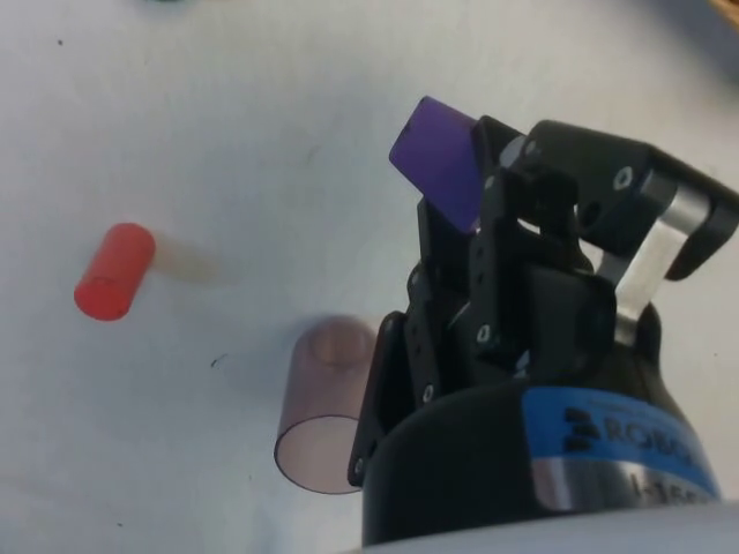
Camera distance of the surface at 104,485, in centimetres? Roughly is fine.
57 cm.
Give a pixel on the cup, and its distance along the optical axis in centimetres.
327,406, 38 cm
